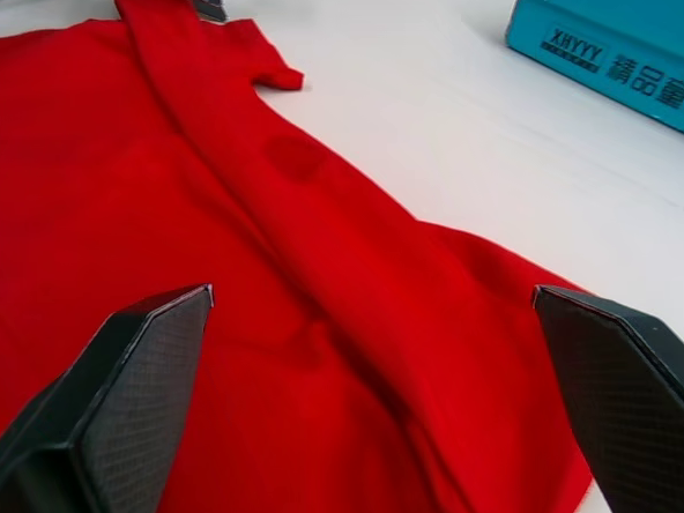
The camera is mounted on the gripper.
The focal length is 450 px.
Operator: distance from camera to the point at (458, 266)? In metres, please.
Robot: about 0.212 metres
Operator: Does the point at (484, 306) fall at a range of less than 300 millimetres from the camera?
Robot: yes
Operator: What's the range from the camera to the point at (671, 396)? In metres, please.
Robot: about 0.059 metres
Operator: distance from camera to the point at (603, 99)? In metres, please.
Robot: about 0.375 metres
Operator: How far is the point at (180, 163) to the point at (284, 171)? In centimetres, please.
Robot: about 5.7 centimetres
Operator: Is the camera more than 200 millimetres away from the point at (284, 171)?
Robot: yes
